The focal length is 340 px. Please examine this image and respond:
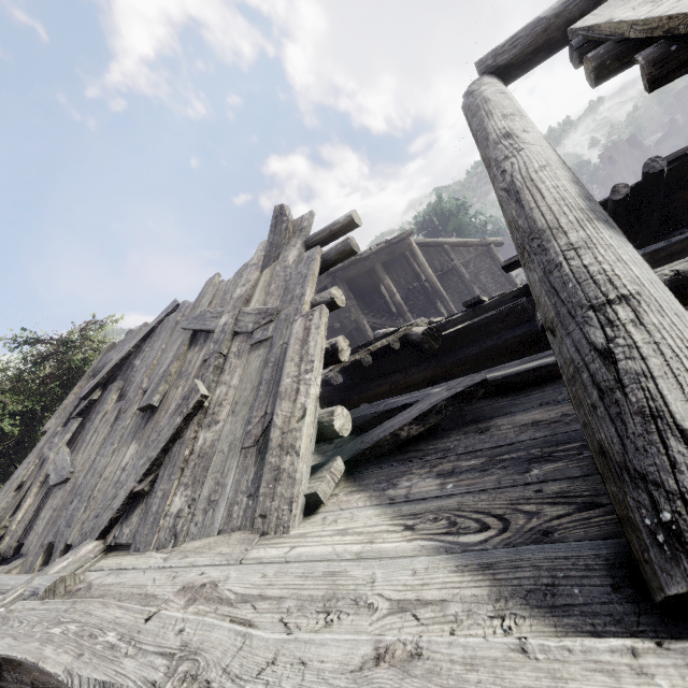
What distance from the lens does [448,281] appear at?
21.1 m

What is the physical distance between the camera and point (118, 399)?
5766 mm

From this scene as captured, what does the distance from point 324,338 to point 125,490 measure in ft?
8.74

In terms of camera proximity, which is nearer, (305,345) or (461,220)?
(305,345)

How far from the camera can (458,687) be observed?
2.78 feet

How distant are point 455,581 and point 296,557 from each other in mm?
951

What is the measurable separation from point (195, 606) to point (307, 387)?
1486 mm

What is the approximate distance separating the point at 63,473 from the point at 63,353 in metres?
8.69

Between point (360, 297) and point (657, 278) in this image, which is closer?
point (657, 278)

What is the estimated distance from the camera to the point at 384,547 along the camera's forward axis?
161 centimetres

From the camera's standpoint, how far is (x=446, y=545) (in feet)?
4.75

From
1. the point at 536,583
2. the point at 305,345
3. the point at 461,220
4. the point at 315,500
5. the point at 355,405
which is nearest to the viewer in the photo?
the point at 536,583

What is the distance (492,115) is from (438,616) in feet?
12.2

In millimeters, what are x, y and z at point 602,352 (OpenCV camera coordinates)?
(878, 27, 1168)

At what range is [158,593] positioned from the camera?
2.13m

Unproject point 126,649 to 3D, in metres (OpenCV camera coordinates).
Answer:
(-1.03, 1.45, 1.63)

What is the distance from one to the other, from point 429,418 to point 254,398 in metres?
1.69

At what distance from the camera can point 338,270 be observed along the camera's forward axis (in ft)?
60.3

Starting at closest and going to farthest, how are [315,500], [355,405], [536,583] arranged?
[536,583] → [315,500] → [355,405]

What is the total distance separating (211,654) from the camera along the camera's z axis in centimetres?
137

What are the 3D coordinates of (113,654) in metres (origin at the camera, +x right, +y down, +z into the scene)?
(-1.10, 1.48, 1.64)

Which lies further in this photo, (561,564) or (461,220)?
(461,220)

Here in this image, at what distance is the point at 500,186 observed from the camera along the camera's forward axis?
7.89 feet
